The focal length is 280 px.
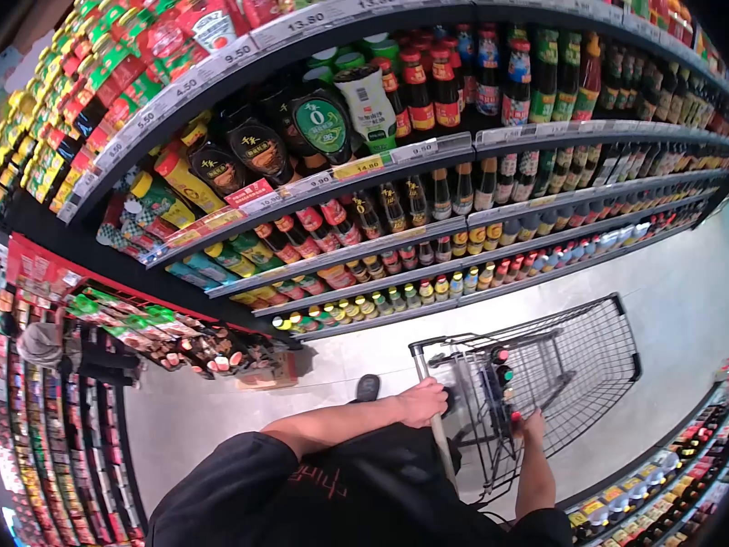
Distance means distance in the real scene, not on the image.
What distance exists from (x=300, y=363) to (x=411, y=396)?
123.8cm

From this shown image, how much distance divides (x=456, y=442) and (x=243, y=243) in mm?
1305

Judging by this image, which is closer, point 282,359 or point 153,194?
point 153,194

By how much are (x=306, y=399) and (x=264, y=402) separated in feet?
1.10

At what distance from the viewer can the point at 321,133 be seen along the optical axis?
1.374ft

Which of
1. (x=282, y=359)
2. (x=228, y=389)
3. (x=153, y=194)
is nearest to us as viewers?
(x=153, y=194)

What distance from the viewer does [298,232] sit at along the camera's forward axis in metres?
0.71

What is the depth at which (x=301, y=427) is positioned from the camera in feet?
1.20

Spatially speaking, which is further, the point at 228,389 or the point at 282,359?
the point at 228,389

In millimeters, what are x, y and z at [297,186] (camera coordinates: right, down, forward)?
(-130, -171, 519)

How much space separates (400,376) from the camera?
57.32 inches

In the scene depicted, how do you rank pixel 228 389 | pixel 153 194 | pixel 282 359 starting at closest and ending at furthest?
pixel 153 194, pixel 282 359, pixel 228 389

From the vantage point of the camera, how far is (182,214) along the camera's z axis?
20.33 inches

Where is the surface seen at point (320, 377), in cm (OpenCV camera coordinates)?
(-25.6, 60.6, 154.2)

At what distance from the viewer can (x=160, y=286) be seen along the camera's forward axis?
80.4 cm

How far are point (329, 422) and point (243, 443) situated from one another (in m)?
0.16

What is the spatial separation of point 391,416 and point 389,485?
0.20 m

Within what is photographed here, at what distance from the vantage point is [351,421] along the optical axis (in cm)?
41.9

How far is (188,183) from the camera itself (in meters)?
0.46

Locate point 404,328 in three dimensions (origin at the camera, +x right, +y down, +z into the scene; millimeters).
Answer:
(233, 319, 1599)

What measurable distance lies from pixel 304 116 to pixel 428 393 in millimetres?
573

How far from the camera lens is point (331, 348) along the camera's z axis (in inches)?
64.88

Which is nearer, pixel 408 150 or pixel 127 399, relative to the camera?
pixel 408 150
